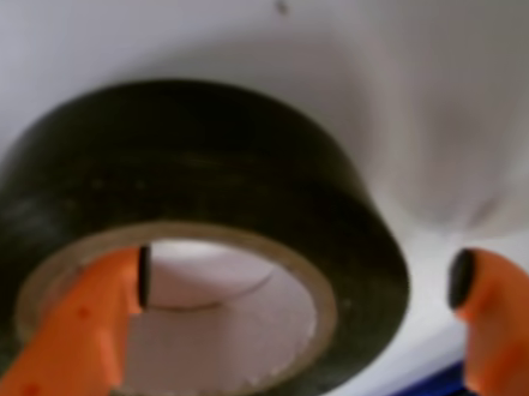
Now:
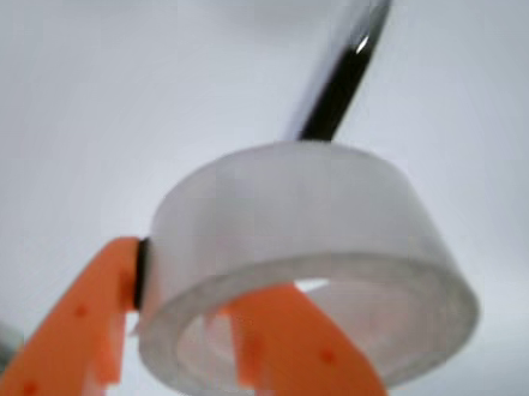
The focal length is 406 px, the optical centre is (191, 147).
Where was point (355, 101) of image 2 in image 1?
out of view
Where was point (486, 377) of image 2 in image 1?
out of view
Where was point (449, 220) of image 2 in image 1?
out of view
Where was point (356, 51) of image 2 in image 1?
out of view
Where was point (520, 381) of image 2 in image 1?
out of view
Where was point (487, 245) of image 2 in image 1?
out of view
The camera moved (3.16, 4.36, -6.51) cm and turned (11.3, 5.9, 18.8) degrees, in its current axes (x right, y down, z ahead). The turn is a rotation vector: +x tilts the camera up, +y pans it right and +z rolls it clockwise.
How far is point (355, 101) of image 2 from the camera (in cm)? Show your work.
Same point in image 1: out of view, so can't triangulate
Depth by eye ≈ 15.5 cm
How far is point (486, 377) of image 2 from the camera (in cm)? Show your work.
Same point in image 1: out of view, so can't triangulate
Depth by eye ≈ 27.4 cm
